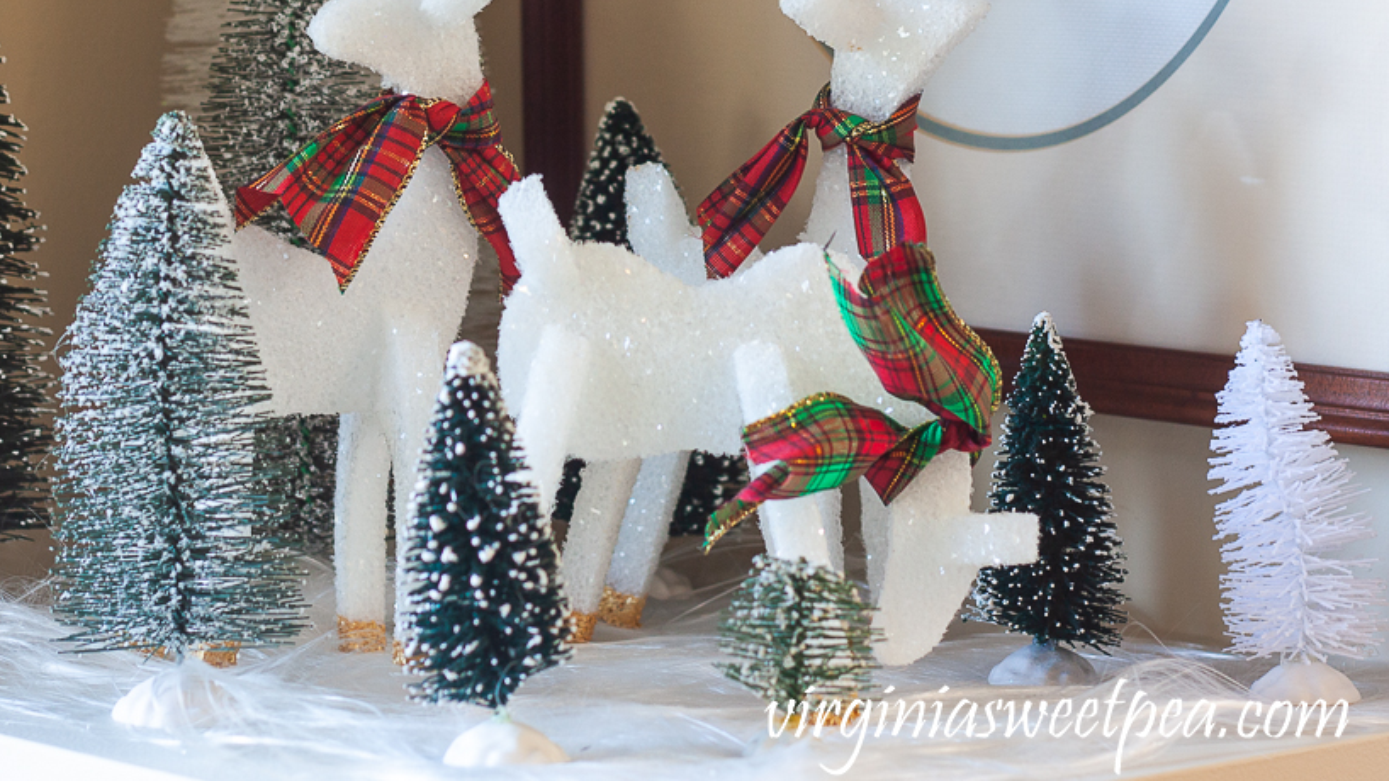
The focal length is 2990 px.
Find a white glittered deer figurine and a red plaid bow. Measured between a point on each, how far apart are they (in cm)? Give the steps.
White glittered deer figurine: at (398, 204), depth ≈ 89.7 cm
Red plaid bow: at (382, 170), depth ≈ 88.2 cm
Gap across the image ≈ 1.1 cm
Depth gap = 89.7 − 88.2 = 1.5 cm
Total distance = √(gap across the image² + depth gap²) = √(1.1² + 1.5²) = 1.9 cm
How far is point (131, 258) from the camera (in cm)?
82.5
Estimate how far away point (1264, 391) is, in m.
0.841
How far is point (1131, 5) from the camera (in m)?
0.925
